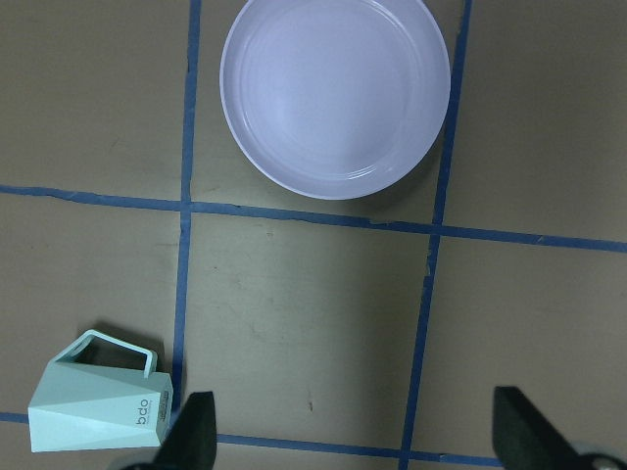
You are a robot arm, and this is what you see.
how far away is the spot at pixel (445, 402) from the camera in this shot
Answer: about 469 millimeters
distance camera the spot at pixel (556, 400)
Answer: about 469 millimeters
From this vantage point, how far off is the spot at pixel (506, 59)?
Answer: about 416 millimeters
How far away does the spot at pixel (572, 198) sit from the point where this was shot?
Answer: about 436 millimeters
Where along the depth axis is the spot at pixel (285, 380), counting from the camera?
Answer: about 466 millimeters
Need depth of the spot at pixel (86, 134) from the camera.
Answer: about 427 millimeters
